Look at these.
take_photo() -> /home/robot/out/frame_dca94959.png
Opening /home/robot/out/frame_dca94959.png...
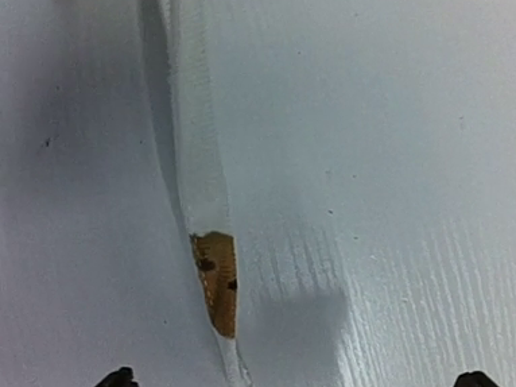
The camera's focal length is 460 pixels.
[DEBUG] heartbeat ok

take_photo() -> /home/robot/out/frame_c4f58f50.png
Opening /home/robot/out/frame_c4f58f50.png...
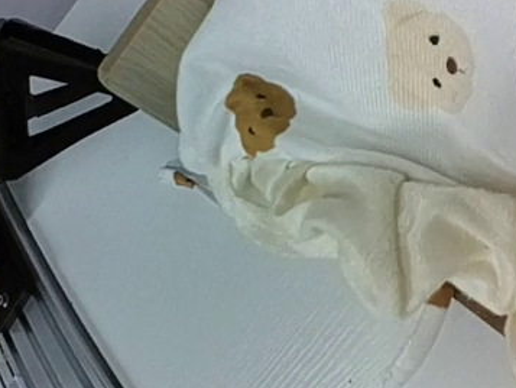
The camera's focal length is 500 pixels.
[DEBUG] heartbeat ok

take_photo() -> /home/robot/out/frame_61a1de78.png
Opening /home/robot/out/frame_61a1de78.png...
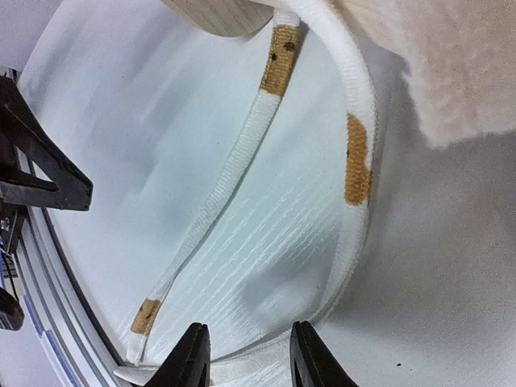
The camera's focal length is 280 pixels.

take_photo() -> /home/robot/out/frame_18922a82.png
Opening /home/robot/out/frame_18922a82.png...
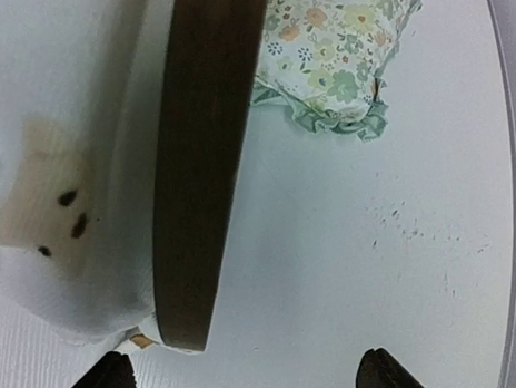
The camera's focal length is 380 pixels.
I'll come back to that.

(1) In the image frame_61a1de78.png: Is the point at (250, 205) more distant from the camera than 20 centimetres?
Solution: no
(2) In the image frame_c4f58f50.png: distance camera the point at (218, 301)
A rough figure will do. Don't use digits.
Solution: thirty-three centimetres
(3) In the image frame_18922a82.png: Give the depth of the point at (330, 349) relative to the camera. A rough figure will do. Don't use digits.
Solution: twenty-seven centimetres
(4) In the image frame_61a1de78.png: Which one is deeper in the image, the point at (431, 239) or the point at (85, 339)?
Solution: the point at (85, 339)
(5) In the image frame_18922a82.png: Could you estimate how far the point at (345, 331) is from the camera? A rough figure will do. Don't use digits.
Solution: twenty-eight centimetres
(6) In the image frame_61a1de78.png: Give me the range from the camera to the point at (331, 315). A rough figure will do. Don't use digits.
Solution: ten centimetres
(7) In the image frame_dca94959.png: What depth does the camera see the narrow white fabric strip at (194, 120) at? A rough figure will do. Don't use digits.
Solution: fifteen centimetres
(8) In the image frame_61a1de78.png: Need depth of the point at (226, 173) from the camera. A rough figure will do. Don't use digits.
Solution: twelve centimetres
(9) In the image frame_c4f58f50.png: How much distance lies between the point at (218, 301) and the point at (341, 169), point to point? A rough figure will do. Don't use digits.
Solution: nineteen centimetres
